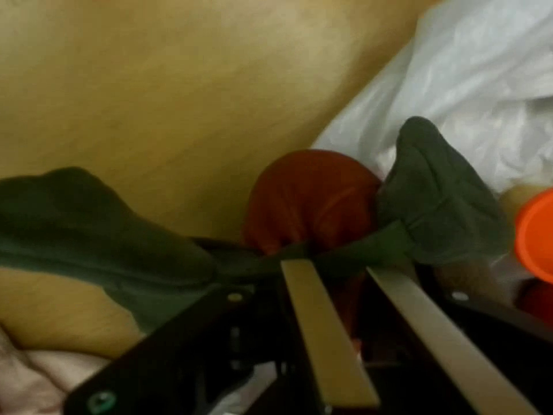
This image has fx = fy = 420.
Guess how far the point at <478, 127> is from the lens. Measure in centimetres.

roughly 25.0 cm

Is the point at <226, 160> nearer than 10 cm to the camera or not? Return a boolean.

false

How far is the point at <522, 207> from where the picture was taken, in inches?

roughly 9.0 in

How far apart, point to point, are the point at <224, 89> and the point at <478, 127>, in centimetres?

roughly 14.5 cm

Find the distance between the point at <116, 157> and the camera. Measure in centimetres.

roughly 23.8 cm

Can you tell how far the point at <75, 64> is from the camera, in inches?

roughly 8.9 in

